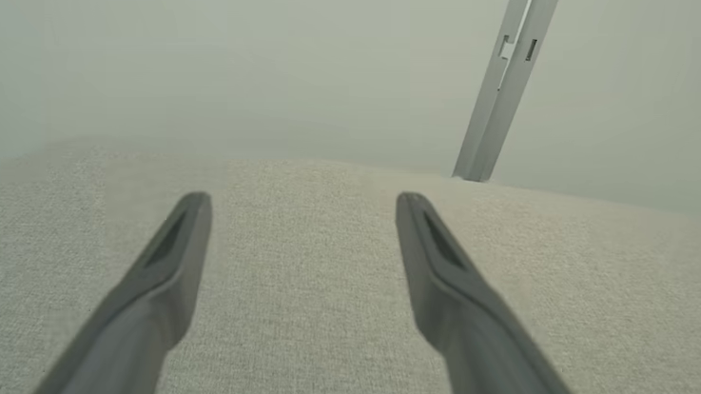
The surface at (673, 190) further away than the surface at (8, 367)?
yes
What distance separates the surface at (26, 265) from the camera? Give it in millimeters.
285 mm
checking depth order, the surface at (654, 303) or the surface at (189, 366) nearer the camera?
the surface at (189, 366)
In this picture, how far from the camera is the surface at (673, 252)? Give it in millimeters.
481 mm
